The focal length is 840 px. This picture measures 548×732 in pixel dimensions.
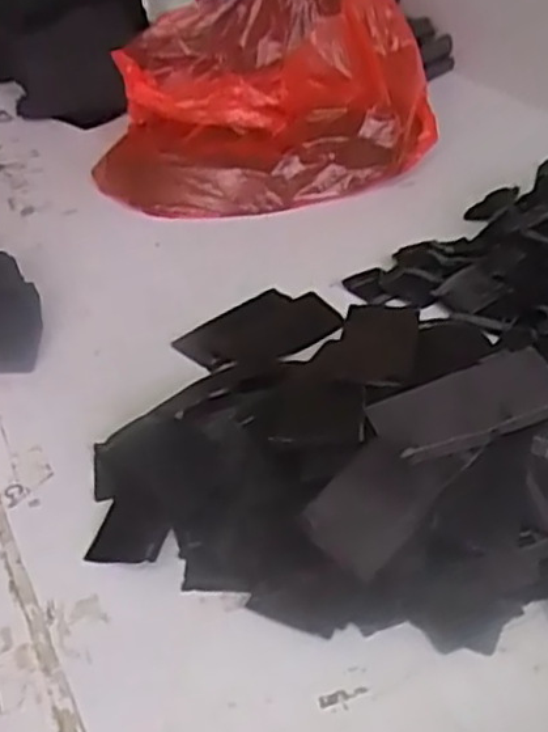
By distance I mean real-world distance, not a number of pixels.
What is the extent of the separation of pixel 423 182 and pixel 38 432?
51.0 centimetres

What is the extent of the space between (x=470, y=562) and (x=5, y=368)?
0.416 m

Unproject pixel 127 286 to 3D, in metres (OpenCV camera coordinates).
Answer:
(-0.138, -0.076, 0.786)

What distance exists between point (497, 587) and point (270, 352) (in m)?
0.278

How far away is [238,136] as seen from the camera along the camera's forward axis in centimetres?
96.3

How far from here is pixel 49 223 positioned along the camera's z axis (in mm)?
928

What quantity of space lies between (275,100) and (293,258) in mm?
260

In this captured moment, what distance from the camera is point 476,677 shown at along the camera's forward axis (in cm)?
44.8

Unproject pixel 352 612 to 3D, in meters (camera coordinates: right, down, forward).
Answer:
(0.043, 0.135, 0.469)

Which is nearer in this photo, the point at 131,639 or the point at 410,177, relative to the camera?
the point at 131,639

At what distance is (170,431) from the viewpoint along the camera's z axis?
1.907 ft

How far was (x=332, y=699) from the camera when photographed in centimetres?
44.3

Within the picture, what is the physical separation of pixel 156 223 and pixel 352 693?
585 millimetres

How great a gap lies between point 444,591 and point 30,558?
0.826ft

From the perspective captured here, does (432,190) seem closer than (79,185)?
Yes

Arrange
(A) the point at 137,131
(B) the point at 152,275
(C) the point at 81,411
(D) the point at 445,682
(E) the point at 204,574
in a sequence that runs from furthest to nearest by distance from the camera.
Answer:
(A) the point at 137,131, (B) the point at 152,275, (C) the point at 81,411, (E) the point at 204,574, (D) the point at 445,682

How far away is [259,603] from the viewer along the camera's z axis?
0.487 metres

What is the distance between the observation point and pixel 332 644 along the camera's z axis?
463mm

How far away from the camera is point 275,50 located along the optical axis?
1086mm

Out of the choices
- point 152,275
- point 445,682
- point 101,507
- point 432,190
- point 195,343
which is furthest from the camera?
point 432,190

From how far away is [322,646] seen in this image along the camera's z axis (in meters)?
0.463

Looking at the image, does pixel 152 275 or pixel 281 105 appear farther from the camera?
pixel 281 105

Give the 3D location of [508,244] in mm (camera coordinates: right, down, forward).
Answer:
(204, -107, 733)
